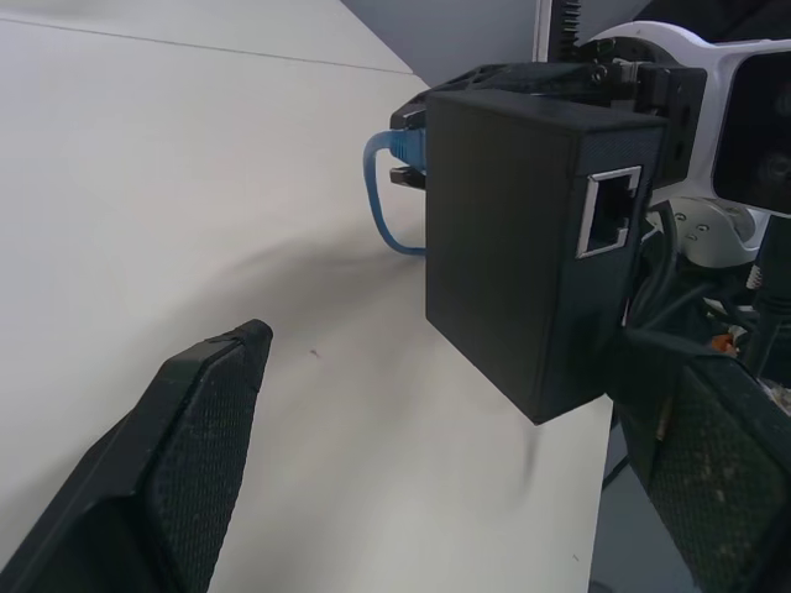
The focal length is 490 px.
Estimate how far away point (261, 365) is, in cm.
9.9
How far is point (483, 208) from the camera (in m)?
0.10
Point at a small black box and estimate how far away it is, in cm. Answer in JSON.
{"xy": [539, 185], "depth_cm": 8.9}
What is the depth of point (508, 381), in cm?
11.0
